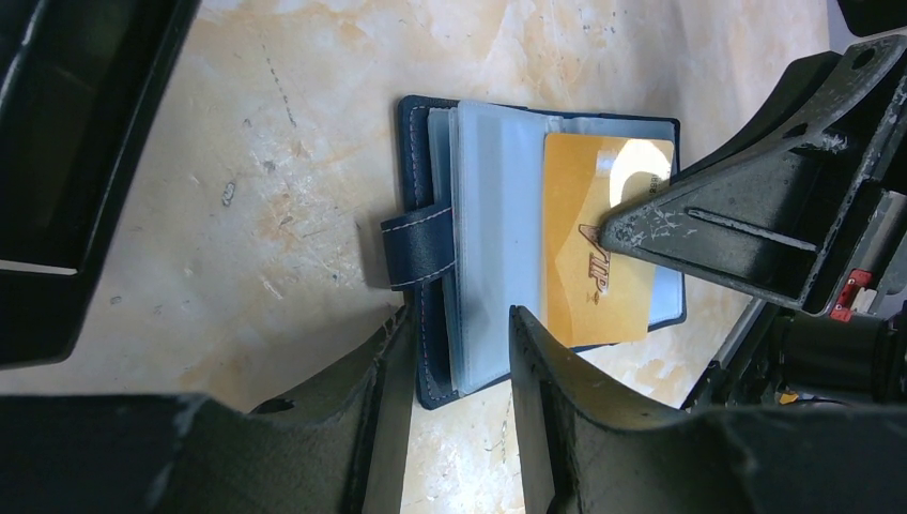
Is the orange-yellow credit card located at column 594, row 257 sitting left or right of the fingertips? Reply in plain English.
=> Pretty sure it's right.
How far in the gripper's pointing direction does the orange-yellow credit card located at column 594, row 257 lie beyond the fingertips? Reply in plain English.
=> 41 millimeters.
